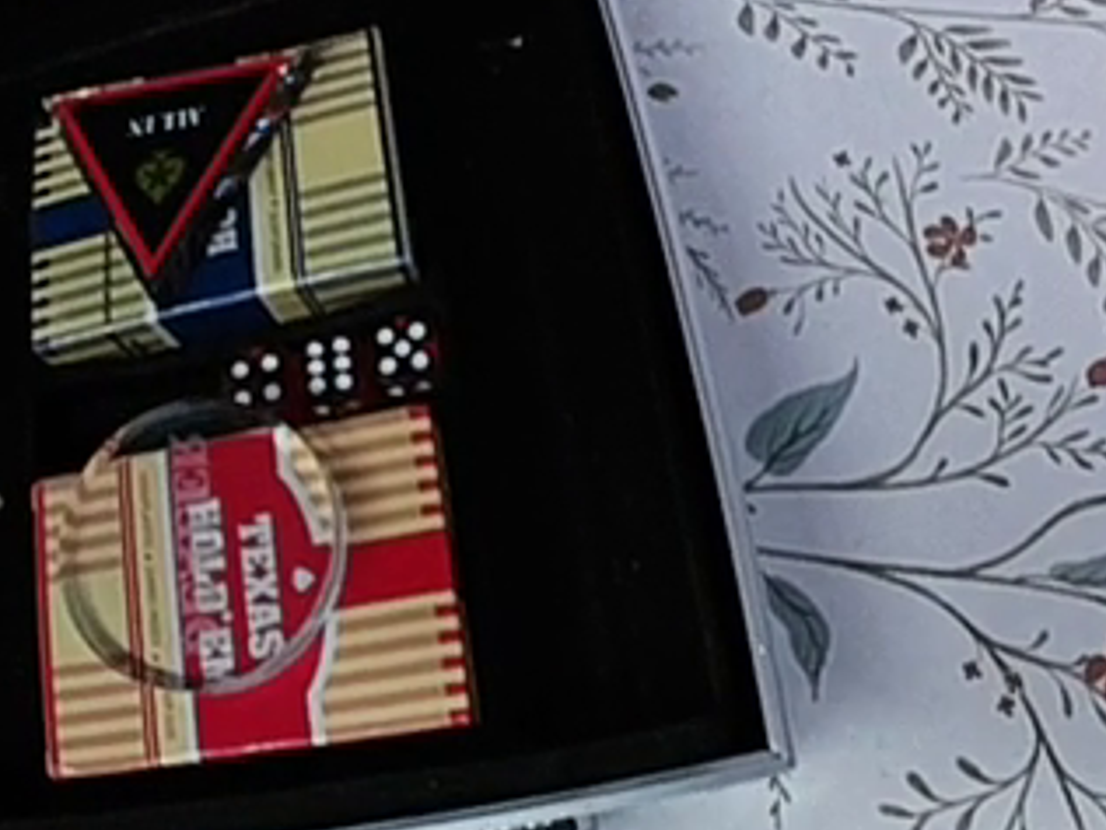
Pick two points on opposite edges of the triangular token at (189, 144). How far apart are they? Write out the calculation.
True size ≈ 4.5 cm
Endpoints: (99, 194), (272, 100)
Size in pixels = sqrt((272 - 99)^2 + (194 - 100)^2) = 197 px
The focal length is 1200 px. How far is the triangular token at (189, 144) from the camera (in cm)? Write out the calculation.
Depth = focal length * true size / size in pixels = 1200 * 4.5 / 197 = 27.4 cm
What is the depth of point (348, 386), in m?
0.253
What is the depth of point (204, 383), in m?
0.265
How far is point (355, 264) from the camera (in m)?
0.251
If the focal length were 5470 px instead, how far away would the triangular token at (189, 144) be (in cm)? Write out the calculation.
Depth = focal length * true size / size in pixels = 5470 * 4.5 / 197 = 124.9 cm
